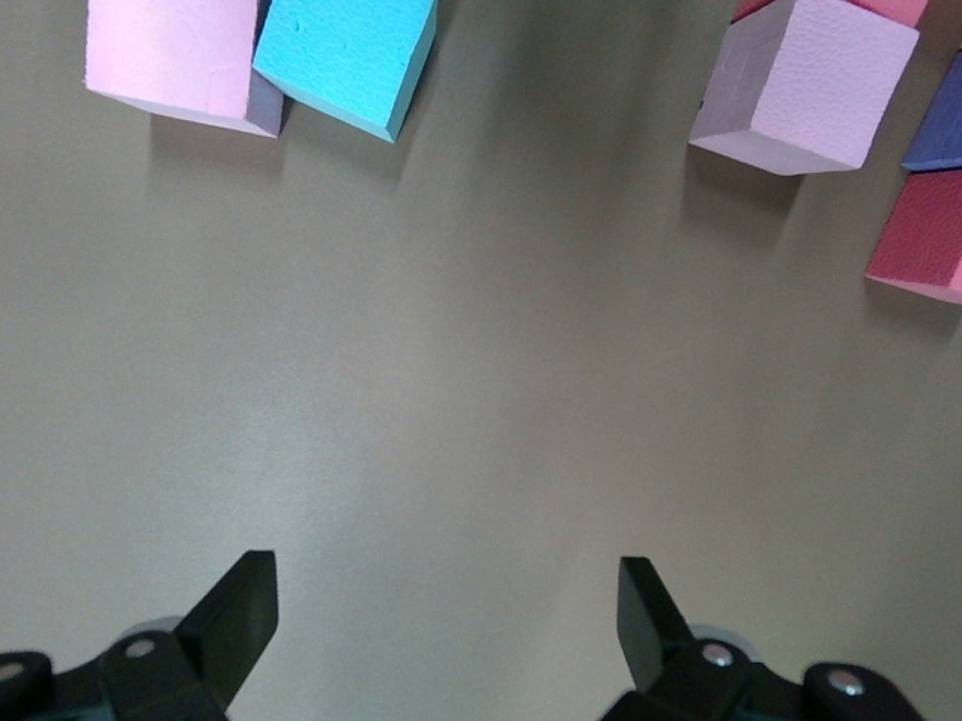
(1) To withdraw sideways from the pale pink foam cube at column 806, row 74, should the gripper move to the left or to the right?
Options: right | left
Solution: left
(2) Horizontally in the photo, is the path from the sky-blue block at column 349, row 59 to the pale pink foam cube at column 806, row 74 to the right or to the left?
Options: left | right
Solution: right
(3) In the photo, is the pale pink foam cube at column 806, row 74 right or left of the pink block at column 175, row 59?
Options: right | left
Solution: right
